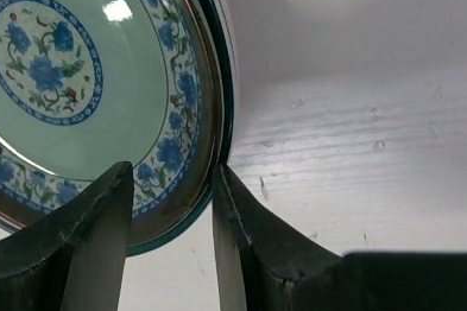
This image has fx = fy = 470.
Please say whether the plate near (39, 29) lies to the right of the robot's hand.
no
If the end effector travels 3.8 cm straight along where it's pointed, does it stop short of the plate?
yes
